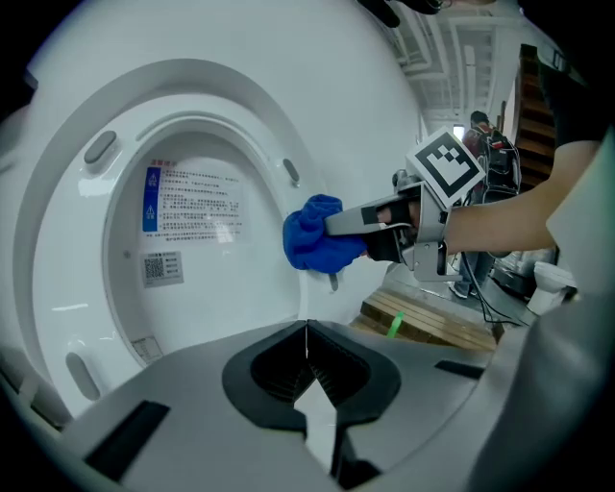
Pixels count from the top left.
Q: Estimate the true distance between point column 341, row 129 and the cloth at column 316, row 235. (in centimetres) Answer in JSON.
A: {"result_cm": 50.9}
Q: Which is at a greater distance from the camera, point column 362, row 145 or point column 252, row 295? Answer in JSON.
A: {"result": "point column 362, row 145"}
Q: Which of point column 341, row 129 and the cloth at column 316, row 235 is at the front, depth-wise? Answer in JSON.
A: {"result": "cloth at column 316, row 235"}
